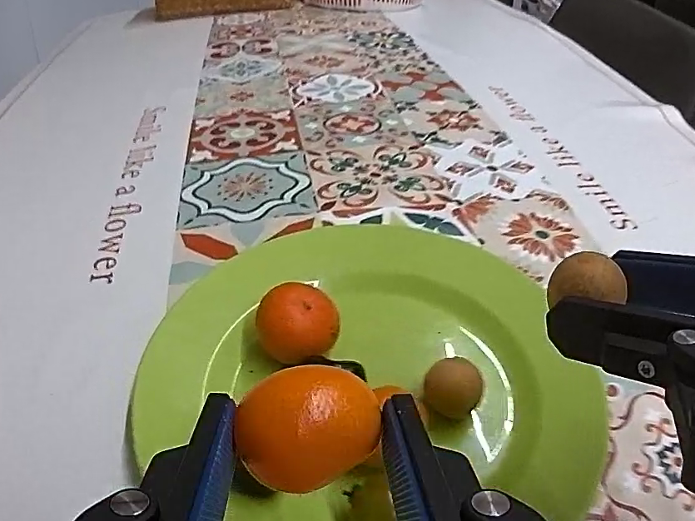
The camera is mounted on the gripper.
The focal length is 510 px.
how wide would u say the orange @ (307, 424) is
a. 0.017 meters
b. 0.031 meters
b.
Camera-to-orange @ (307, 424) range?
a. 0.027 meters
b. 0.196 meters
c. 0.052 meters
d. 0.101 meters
d.
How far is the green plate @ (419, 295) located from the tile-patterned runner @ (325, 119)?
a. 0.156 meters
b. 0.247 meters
b.
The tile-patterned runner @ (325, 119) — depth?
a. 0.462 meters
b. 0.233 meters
a.
